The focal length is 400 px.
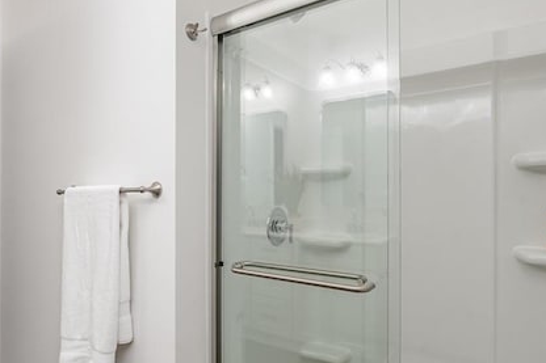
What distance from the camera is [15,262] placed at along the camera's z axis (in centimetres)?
188

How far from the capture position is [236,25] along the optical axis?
138cm

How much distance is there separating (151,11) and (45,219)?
1044mm

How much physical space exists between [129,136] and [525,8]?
1.58 m

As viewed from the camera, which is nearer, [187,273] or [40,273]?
[187,273]

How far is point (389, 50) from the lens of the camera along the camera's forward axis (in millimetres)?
1141

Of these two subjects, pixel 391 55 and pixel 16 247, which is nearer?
pixel 391 55

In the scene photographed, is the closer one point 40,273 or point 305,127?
point 305,127

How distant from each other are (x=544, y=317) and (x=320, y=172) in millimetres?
1040

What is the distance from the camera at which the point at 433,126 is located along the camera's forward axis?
1754mm

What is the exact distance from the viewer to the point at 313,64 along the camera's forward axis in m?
1.31

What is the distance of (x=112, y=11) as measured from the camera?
1450mm

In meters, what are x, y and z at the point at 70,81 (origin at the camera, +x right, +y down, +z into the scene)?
(-0.85, -0.42, 1.62)

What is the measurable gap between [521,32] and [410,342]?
1337 mm

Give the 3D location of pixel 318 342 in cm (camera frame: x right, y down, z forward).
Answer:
(15, 57, 139)

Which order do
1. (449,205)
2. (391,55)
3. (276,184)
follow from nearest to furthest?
(391,55)
(276,184)
(449,205)

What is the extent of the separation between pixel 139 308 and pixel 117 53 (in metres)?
0.93

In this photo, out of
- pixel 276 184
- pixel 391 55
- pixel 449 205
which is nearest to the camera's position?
pixel 391 55

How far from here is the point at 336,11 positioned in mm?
1238

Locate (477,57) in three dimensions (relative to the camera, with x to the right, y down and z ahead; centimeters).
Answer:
(81, -49, 165)

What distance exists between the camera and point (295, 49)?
1.34 meters

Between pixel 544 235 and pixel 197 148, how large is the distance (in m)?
1.33

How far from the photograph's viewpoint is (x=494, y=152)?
1629 millimetres
